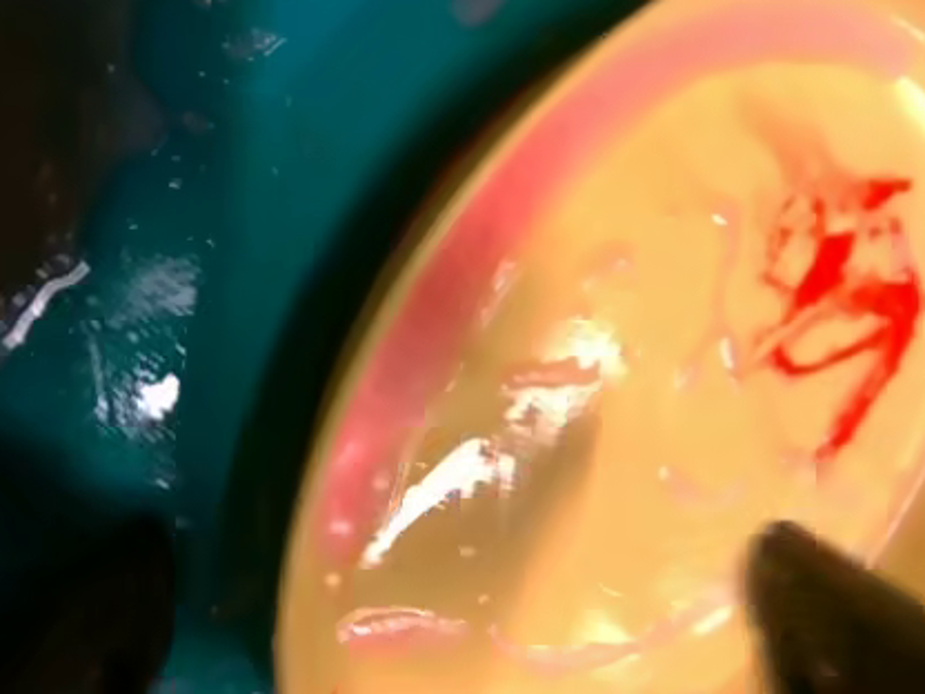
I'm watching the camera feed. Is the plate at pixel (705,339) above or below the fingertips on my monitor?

The plate at pixel (705,339) appears above the fingertips in the image.

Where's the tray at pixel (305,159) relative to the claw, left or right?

The tray at pixel (305,159)? left.

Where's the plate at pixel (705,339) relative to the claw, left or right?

The plate at pixel (705,339)? right.

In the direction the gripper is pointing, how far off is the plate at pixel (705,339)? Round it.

4 cm ahead.

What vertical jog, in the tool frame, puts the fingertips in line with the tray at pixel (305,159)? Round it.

It's 5 cm up.

